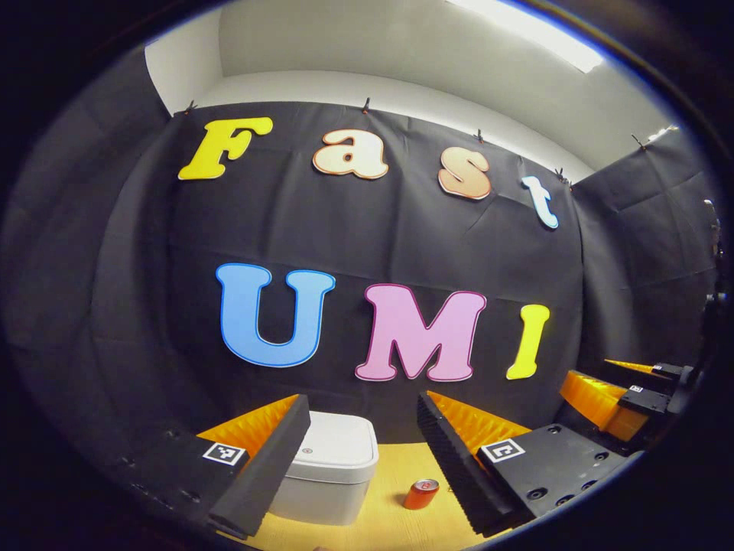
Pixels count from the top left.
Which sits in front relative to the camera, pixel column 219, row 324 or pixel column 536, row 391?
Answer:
Pixel column 219, row 324.
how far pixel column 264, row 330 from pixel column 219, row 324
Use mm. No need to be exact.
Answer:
Around 140 millimetres.
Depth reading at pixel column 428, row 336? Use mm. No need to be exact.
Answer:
Around 652 millimetres.
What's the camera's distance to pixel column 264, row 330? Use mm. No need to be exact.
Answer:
Around 602 millimetres.
